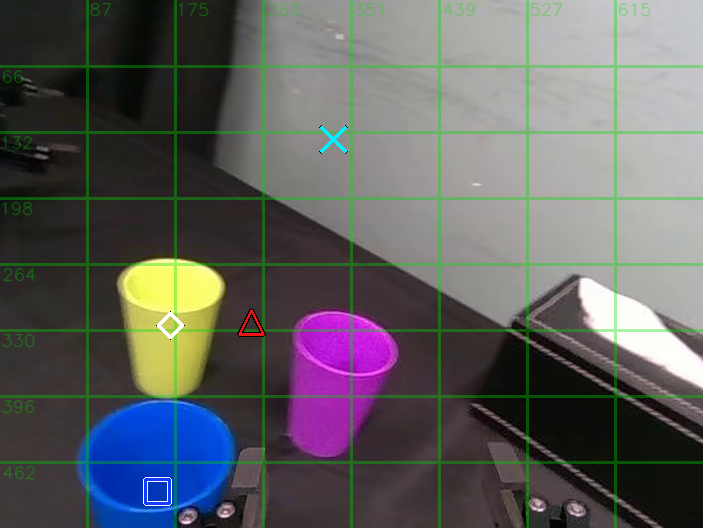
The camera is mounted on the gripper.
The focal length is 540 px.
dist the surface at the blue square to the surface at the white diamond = 3.8 inches
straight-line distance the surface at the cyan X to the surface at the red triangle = 22.7 inches
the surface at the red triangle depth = 18.4 inches
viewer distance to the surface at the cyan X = 38.3 inches
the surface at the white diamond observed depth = 12.9 inches
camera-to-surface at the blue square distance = 11.1 inches
